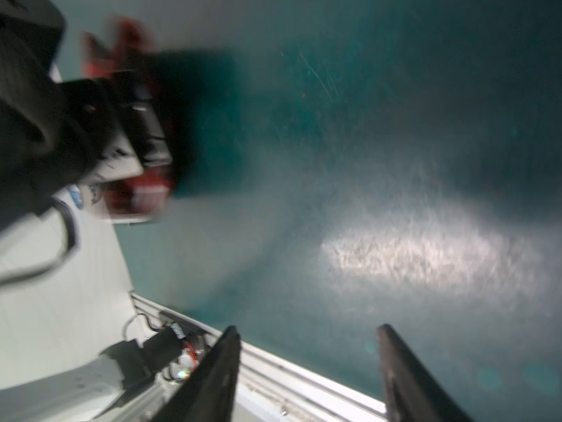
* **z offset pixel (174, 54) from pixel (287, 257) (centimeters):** 4
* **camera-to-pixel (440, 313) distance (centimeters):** 16
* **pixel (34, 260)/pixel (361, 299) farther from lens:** pixel (34, 260)
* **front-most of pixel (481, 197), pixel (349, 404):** pixel (481, 197)
